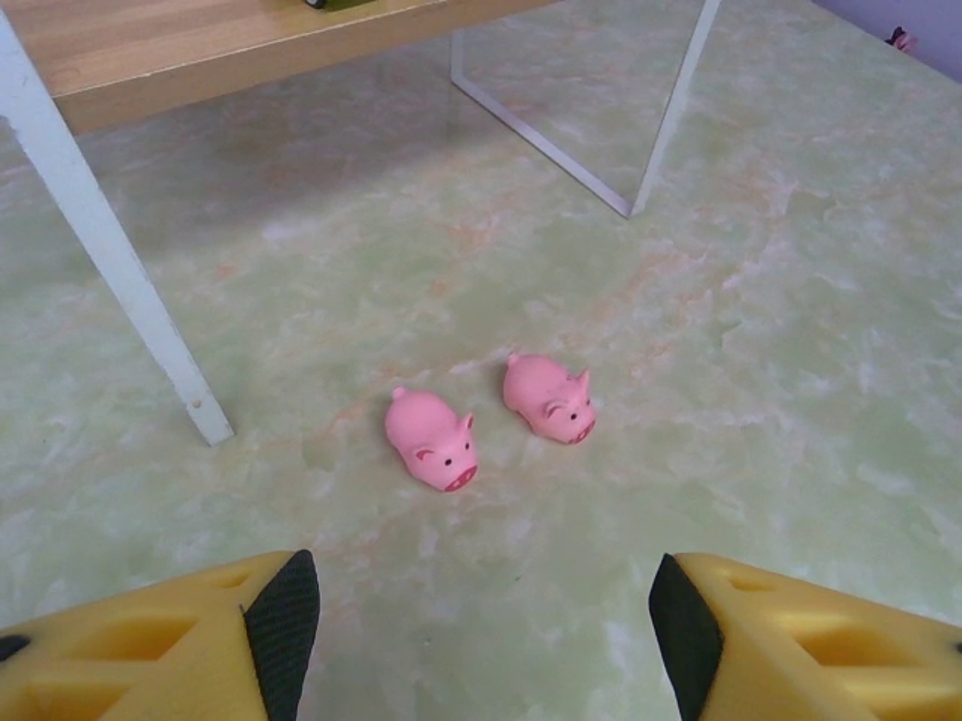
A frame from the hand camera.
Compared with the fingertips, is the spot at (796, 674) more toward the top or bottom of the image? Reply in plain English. The spot at (796, 674) is closer to the bottom edge than the fingertips.
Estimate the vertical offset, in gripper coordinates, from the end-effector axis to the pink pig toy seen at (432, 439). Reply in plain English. The up/down move of the end effector in its own frame that lines it up with the pink pig toy seen at (432, 439) is 7.8 cm down.
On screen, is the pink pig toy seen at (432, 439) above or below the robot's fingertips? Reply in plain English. In the photo, the pink pig toy seen at (432, 439) is above the robot's fingertips.
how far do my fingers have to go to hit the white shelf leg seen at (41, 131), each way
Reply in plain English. Looks like 11.2 cm left, 5.1 cm up and 8.4 cm forward.
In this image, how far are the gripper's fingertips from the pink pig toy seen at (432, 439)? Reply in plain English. The pink pig toy seen at (432, 439) is 15.6 cm away.
